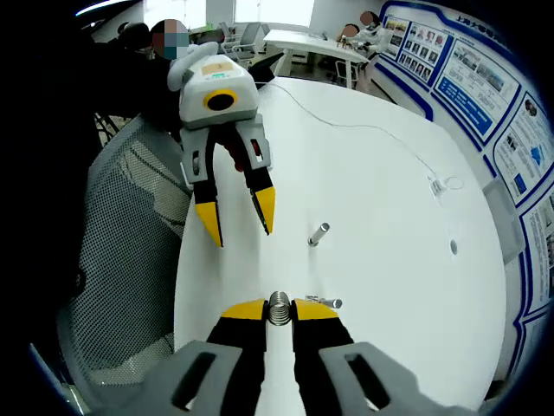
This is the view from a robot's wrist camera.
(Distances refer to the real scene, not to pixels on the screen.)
Measured point to point, the spot at x=277, y=205 and the spot at x=371, y=252 are seven inches apart.
Measured point to point, the spot at x=249, y=154 and the spot at x=267, y=133 are nine inches apart.
Measured point to point, the spot at x=399, y=141 and the spot at x=144, y=278 are twenty-eight inches apart.
The z-distance from the camera to the spot at x=401, y=102 is eighty-five inches.
In camera coordinates, the spot at x=277, y=205 has a depth of twelve inches.
